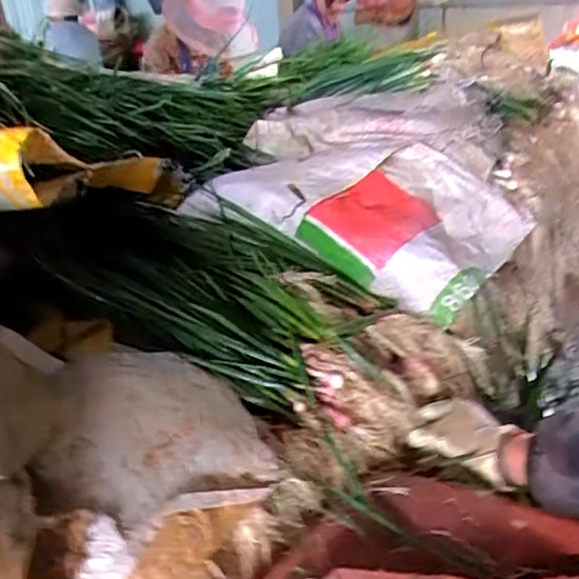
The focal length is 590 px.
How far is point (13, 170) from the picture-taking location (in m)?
0.628

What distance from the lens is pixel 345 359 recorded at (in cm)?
68.9

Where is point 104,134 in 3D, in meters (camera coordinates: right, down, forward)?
(-0.294, -0.247, 0.941)

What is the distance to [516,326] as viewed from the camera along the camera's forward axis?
1002 millimetres

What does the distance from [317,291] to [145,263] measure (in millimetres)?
248

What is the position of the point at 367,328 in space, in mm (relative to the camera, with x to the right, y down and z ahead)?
(100, 51, 756)

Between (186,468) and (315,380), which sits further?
(315,380)

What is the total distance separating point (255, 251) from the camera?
88.1 cm

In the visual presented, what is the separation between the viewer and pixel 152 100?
1.067m

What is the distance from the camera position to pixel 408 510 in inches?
22.10

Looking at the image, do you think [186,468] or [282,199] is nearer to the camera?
[186,468]

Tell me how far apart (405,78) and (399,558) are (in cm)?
99.3

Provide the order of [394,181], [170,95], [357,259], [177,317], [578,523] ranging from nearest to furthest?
[578,523]
[177,317]
[357,259]
[394,181]
[170,95]

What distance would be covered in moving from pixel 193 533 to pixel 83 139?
0.669 m

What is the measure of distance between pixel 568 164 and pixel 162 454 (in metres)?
0.859

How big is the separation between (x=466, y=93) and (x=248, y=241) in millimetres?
505

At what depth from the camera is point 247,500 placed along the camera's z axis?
1.695 ft

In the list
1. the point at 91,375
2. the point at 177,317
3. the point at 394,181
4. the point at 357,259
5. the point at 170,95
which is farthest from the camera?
the point at 170,95

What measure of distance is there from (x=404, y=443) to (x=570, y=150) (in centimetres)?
65.7

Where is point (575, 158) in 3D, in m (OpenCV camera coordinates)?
(0.501, -0.230, 1.037)

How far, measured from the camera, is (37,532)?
49.2 cm

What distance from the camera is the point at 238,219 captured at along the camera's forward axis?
0.941 m
